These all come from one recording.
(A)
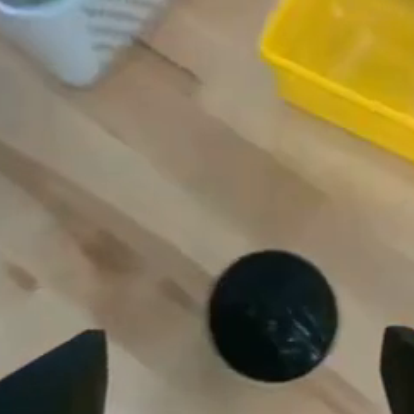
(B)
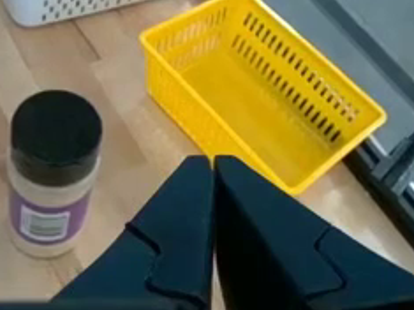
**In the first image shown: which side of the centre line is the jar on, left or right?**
right

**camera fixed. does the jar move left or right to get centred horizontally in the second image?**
right

